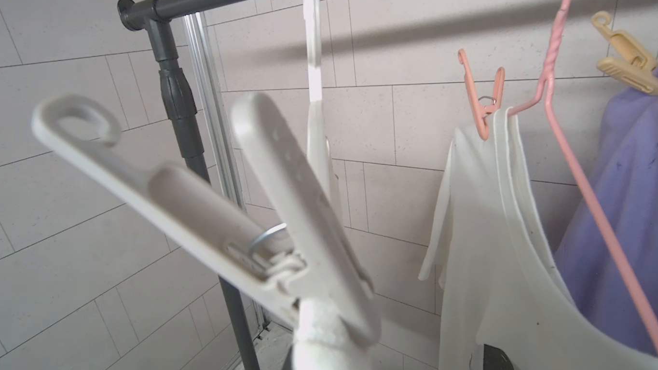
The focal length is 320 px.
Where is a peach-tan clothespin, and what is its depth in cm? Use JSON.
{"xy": [633, 67], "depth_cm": 25.0}
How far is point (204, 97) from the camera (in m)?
0.692
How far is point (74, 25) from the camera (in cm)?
52.2
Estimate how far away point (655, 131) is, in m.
0.252
